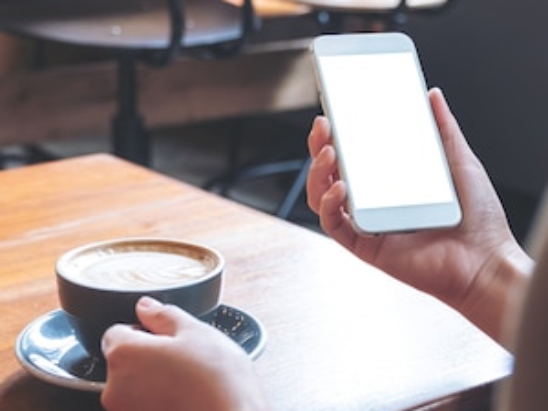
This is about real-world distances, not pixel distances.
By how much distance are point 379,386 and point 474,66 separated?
8.89 ft

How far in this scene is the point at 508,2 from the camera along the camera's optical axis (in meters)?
3.30

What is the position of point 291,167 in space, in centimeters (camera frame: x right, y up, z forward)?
(4, 9, 327)

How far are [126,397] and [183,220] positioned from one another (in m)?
0.42

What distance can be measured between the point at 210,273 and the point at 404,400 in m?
0.14

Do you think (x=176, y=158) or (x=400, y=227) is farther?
(x=176, y=158)

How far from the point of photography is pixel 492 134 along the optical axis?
3.42m

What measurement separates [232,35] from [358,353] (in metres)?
1.68

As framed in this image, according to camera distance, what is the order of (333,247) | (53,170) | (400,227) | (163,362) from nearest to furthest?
(163,362) < (400,227) < (333,247) < (53,170)

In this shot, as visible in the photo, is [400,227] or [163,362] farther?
[400,227]

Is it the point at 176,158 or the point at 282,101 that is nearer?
the point at 282,101

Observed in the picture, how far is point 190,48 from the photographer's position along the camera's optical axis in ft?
8.08

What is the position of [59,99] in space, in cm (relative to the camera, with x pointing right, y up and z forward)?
(-43, 21, 273)

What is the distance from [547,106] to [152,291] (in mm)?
2580

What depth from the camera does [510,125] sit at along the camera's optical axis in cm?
336

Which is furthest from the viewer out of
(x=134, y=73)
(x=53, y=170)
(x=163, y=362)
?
(x=134, y=73)

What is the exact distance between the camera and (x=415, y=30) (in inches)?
142

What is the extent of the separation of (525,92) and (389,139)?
2466 mm

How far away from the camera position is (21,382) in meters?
0.82

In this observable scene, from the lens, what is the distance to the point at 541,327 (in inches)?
15.4

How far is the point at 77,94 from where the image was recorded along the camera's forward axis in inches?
109

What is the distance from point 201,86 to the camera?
2.93m

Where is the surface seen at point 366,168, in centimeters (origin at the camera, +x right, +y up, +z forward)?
(6, 2, 88)
